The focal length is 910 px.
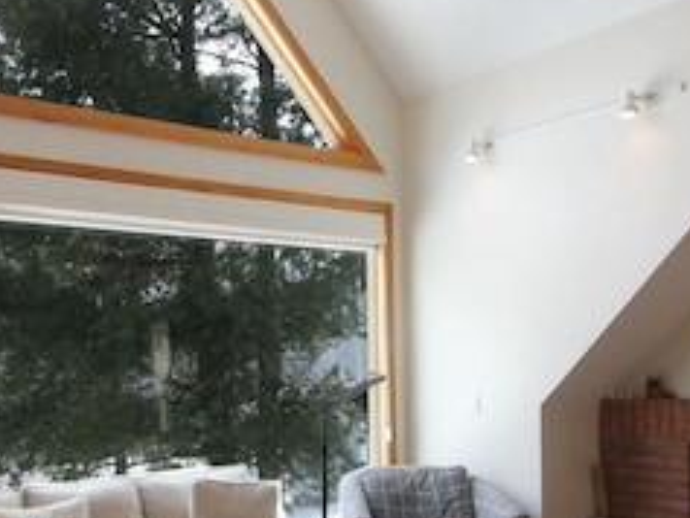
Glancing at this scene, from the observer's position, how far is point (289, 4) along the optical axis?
16.1 feet

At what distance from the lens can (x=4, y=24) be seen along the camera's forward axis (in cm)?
393

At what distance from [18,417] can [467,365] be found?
2332 millimetres

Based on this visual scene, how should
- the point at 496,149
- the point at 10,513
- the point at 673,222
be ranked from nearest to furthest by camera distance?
1. the point at 10,513
2. the point at 673,222
3. the point at 496,149

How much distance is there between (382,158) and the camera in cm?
524

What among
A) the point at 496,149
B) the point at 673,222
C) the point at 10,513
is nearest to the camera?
the point at 10,513

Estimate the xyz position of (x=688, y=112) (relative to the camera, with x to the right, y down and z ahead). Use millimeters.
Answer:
(1390, -577, 4139)

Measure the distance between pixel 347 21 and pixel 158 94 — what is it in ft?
4.13

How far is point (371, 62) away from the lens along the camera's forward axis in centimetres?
525

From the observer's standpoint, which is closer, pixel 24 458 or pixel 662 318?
pixel 24 458

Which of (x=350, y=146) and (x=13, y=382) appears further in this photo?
(x=350, y=146)

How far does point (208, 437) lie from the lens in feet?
14.4

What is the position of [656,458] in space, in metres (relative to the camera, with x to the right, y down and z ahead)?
(1.49, 0.99, 4.57)

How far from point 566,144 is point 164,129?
1.88m

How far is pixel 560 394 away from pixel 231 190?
1.88m

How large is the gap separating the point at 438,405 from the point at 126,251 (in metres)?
1.91

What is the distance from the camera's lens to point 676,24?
4.24 m

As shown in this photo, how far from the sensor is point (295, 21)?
4931 mm

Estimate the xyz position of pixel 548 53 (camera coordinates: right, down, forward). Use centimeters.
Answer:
(94, -95, 471)

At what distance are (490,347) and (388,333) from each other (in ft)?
2.09

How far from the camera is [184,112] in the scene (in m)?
4.49

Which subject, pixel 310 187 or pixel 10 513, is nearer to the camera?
pixel 10 513

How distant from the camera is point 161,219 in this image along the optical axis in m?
4.23
